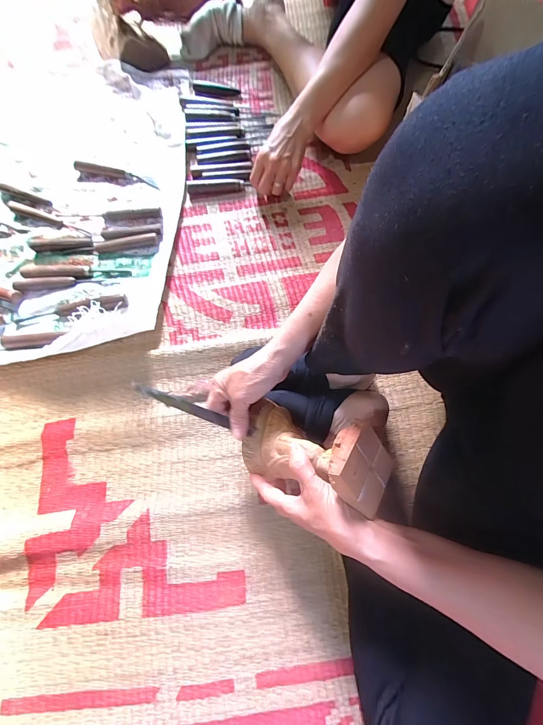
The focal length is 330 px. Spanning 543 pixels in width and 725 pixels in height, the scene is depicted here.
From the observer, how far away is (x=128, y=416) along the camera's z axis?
0.513m

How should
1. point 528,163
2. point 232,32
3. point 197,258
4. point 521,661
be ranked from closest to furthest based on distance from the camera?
point 528,163
point 521,661
point 197,258
point 232,32

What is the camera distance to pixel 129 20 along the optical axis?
0.636m

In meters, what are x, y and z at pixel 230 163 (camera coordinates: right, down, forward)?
(-0.079, -0.383, 0.632)

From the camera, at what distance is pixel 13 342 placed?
529 mm

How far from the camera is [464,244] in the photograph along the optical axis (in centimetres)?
13.3

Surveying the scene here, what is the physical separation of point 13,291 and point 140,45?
1.743 feet

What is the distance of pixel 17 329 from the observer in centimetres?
54.3

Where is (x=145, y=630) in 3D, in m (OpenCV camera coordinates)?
(-0.169, 0.359, 0.441)

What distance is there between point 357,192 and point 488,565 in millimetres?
610

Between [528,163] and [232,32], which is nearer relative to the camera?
[528,163]

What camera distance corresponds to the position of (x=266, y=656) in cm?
43.5

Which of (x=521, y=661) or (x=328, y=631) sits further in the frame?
(x=328, y=631)

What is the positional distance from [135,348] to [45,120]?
20.05 inches

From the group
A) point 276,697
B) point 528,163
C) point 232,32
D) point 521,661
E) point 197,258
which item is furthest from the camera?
point 232,32

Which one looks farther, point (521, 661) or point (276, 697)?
point (276, 697)

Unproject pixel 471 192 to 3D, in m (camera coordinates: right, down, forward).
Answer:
(0.076, -0.064, 0.124)

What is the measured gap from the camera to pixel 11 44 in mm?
663

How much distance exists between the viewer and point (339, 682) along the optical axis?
0.426 m

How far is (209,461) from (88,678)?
0.303m

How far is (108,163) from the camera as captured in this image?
62.5 centimetres

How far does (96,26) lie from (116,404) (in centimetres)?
79.1

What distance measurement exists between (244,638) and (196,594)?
0.086 m
